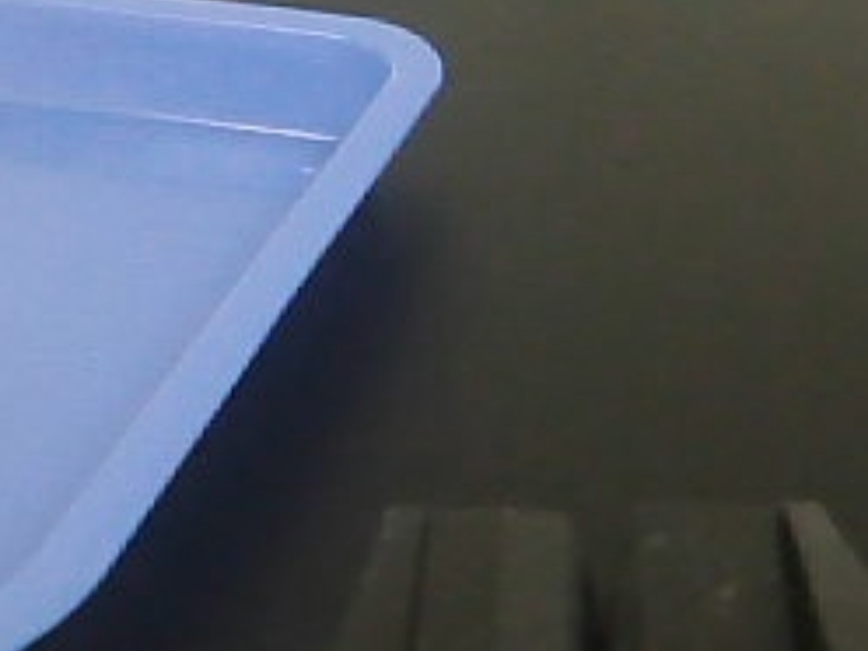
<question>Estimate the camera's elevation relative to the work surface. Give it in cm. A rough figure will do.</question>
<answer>24 cm</answer>
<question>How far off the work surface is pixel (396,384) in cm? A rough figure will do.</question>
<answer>0 cm</answer>
